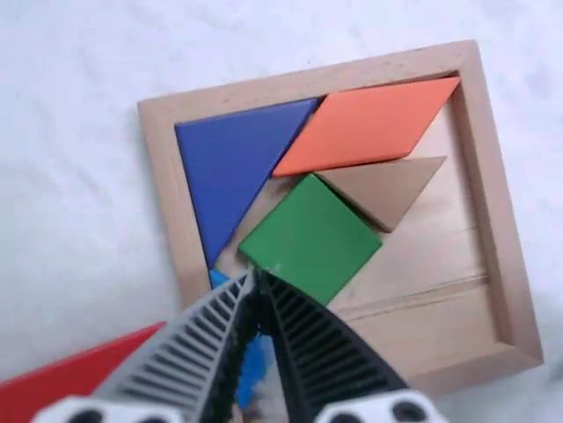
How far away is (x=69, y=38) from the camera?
139 millimetres

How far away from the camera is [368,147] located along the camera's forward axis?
0.467 feet

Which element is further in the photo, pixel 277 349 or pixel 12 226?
pixel 12 226

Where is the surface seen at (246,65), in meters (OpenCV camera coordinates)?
(-0.013, -0.054, 0.146)

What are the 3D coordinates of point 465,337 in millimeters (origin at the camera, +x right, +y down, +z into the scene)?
(70, 47, 151)

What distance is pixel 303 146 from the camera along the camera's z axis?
14.0 cm

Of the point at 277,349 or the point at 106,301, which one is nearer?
the point at 277,349

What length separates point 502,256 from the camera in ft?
0.492

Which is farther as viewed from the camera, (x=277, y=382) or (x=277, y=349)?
(x=277, y=382)

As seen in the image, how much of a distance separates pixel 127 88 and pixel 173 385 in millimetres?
103

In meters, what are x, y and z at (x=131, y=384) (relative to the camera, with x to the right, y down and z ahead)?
(-0.031, 0.035, 0.082)

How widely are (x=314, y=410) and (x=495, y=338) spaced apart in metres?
0.108

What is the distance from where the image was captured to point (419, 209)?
15.1 cm

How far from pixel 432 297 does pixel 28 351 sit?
0.470ft

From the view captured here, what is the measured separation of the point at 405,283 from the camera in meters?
0.149

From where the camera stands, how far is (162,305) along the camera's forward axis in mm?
139

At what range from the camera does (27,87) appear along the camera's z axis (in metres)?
0.136

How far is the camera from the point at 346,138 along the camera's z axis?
0.465ft

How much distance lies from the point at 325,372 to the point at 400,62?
115 mm

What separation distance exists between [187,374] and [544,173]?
0.508ft

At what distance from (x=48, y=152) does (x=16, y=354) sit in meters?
0.069
